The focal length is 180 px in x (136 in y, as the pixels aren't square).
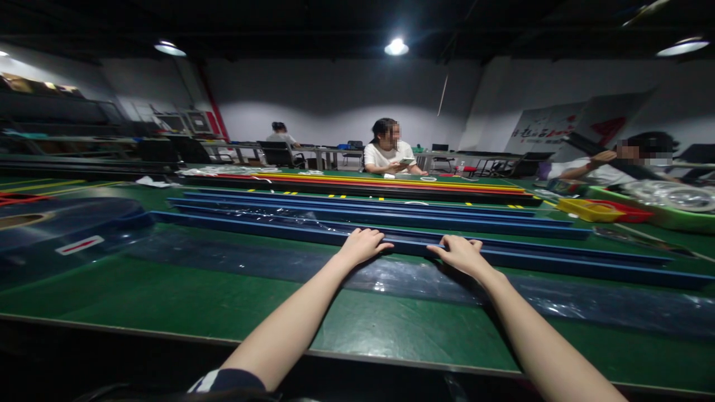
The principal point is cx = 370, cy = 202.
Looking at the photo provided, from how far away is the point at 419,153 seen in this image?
11.879 ft

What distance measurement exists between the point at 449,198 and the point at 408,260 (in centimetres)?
53.3

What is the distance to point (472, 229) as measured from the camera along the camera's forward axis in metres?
0.513

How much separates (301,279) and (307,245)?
0.343 ft

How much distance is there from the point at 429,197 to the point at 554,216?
1.559 feet

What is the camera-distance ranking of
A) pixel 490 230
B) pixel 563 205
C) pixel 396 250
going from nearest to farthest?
1. pixel 396 250
2. pixel 490 230
3. pixel 563 205

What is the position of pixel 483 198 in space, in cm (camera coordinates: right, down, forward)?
(51.5, -2.7, 81.1)

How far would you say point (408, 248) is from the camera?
0.402 meters

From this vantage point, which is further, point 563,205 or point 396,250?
point 563,205

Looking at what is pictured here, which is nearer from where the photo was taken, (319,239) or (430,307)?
(430,307)

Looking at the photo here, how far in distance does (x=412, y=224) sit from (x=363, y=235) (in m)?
0.200

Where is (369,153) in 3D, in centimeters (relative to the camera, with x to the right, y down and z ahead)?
(-0.9, -54.1, 144.0)

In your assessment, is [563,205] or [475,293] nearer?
[475,293]

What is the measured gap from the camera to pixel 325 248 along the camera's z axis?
413 mm

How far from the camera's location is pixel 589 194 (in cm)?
89.6

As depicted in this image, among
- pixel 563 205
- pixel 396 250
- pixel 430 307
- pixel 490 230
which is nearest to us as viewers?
pixel 430 307

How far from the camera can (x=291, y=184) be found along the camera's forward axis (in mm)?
874

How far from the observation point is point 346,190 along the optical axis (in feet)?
2.792

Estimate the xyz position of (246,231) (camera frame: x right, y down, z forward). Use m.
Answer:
(-0.312, 0.095, 0.443)

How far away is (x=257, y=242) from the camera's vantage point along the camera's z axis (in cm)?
42.8

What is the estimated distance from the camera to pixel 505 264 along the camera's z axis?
0.375 metres

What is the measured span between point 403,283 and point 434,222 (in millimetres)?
269

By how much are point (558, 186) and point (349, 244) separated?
49.58 inches
